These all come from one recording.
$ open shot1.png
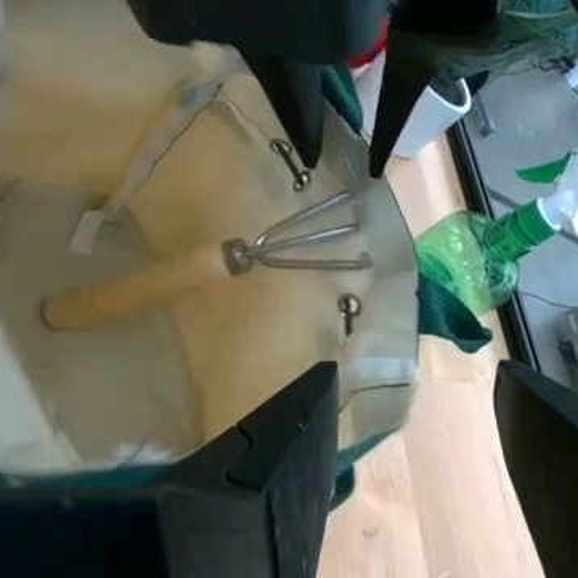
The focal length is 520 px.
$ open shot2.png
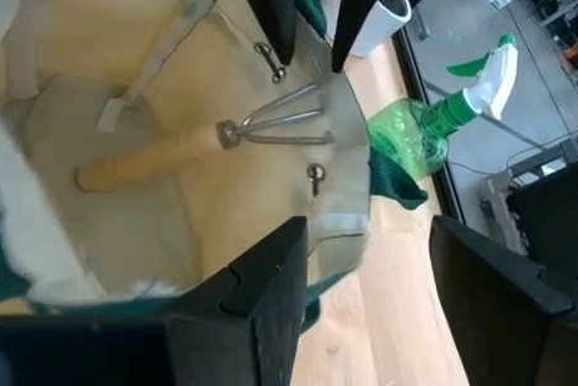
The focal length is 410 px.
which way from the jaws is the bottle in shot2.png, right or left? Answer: right
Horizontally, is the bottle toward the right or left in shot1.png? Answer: right
